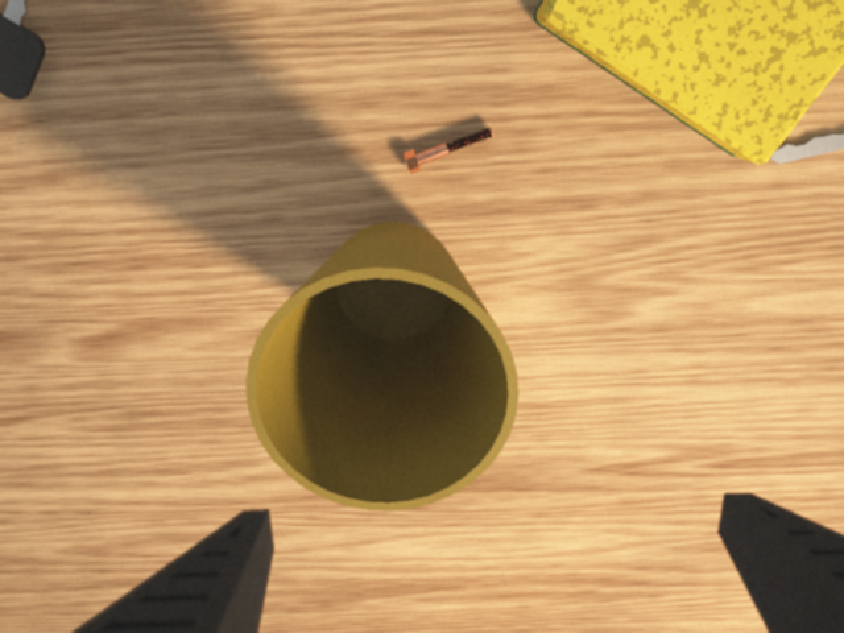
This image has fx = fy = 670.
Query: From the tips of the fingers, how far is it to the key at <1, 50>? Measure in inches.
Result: About 10.3 in straight-line.
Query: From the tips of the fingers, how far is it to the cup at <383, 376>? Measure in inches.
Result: About 6.3 in straight-line.
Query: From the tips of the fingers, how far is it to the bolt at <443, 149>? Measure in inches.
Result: About 7.2 in straight-line.
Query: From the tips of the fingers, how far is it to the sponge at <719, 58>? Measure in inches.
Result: About 7.8 in straight-line.
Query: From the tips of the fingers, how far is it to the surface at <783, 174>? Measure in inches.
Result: About 9.1 in straight-line.
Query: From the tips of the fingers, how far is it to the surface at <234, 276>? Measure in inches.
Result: About 8.2 in straight-line.
